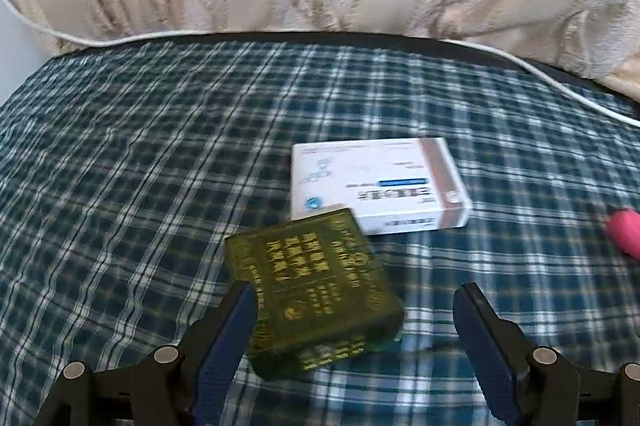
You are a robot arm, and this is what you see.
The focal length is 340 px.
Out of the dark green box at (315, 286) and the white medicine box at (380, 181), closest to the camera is the dark green box.
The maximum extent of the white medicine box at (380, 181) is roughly 10.1 centimeters.
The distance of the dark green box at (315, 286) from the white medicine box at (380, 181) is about 8.1 centimeters.
